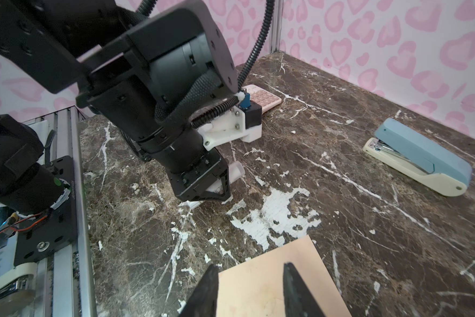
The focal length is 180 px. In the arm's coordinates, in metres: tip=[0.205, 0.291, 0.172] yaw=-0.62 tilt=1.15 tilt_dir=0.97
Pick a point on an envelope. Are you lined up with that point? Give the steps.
Envelope: pixel (261, 295)
Spot straight below the gripper: (254, 290)
Offset right in the picture ~ 0.008 m
Offset up in the picture ~ -0.006 m
Picture right, in the arm's axes = (cos(yaw), sin(yaw)) = (cos(-0.62), sin(-0.62)) = (0.814, -0.581)
Picture up, in the arm's axes = (-sin(yaw), cos(yaw)) = (0.581, 0.814)
Move = offset right * picture right + offset up * picture up = 0.008 * (0.814, -0.581) + (-0.006) * (0.581, 0.814) = (0.003, -0.010) m
Target = tip + move = (0.205, 0.291) + (0.003, -0.010) = (0.208, 0.281) m
Distance to move = sqrt(0.003**2 + (-0.010)**2) = 0.010 m
Lined up (within 0.02 m)? 0.010 < 0.02, so yes
